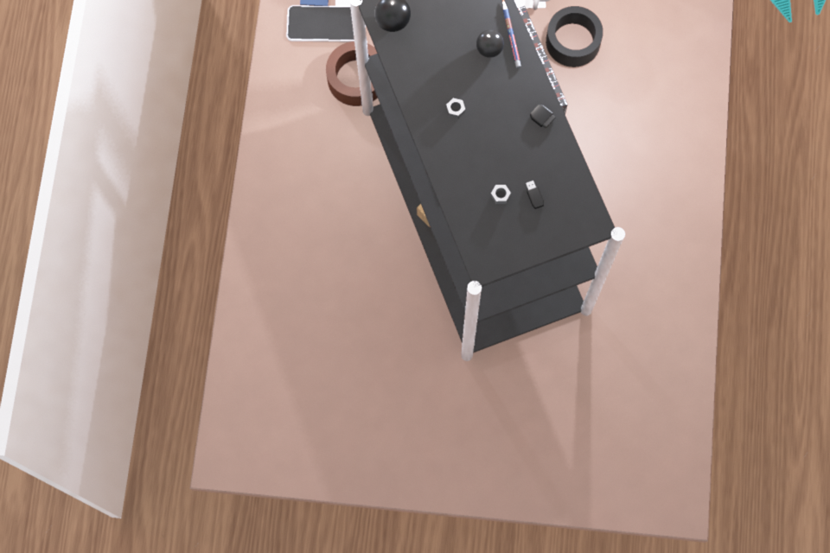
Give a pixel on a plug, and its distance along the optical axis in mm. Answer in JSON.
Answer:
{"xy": [534, 195], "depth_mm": 2195}

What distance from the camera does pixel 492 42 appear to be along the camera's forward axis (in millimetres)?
2228

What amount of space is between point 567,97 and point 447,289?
1.452 ft

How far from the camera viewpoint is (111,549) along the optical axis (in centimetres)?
313.6

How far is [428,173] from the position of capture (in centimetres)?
221.6

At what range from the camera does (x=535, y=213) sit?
2196 mm

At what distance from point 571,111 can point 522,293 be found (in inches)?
19.50

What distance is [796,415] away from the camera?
320.0 cm

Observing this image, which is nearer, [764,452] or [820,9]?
[820,9]

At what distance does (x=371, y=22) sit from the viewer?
89.95 inches

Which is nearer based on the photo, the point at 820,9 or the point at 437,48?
the point at 437,48

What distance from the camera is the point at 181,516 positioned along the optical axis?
10.348 ft

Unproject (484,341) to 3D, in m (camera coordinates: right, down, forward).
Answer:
(0.125, 0.117, 2.606)

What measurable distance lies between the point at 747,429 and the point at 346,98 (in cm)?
119.0

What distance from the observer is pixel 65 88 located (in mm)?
2456

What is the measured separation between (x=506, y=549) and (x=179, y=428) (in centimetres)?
76.4

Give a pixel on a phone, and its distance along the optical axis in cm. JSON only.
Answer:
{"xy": [320, 23], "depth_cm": 278.2}

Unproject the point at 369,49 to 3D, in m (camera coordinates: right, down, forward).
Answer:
(-0.085, -0.425, 2.723)

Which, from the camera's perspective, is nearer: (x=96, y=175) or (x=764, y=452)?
(x=96, y=175)
